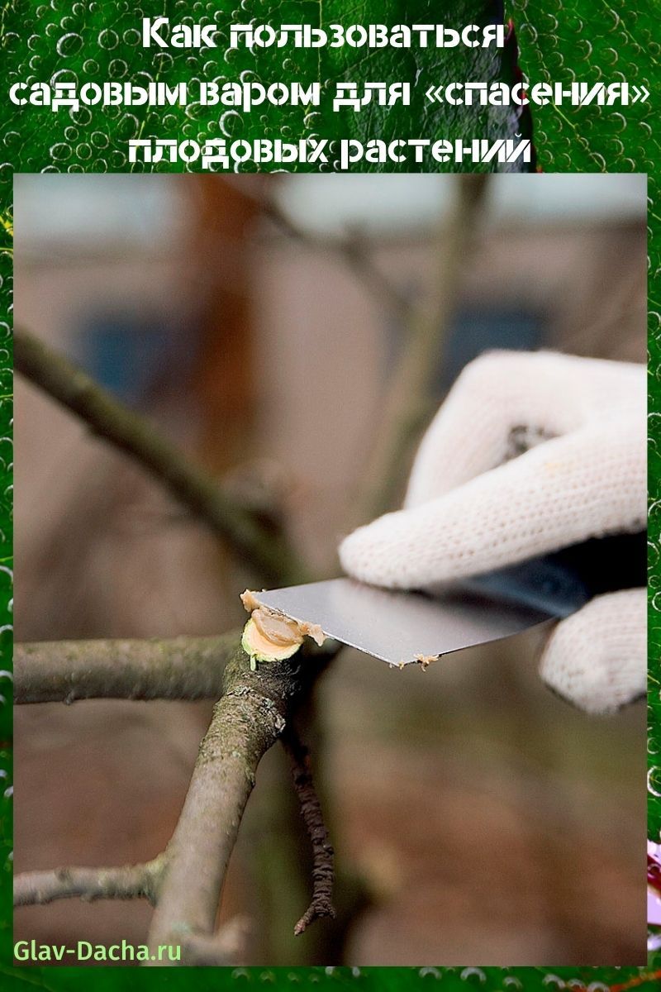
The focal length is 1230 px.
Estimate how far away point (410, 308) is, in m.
0.40
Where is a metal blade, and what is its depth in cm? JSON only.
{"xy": [403, 617], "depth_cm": 36.5}
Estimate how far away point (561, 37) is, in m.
0.38
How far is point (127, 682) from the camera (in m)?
0.36
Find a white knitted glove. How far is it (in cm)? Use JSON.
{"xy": [527, 500], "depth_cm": 37.0}
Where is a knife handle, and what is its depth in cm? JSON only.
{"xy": [571, 574], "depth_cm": 38.8}
